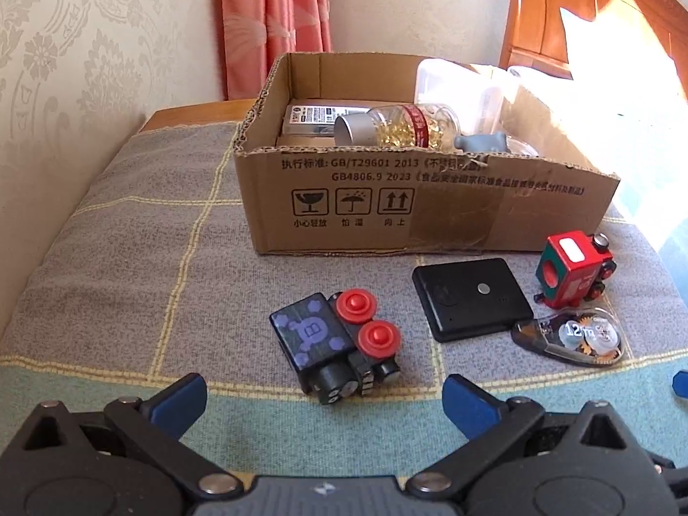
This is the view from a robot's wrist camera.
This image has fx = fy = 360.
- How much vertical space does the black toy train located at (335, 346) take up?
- It's 3.6 cm tall.
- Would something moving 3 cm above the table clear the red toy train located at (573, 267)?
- Nope.
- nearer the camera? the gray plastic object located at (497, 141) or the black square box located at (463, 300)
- The closer one is the black square box.
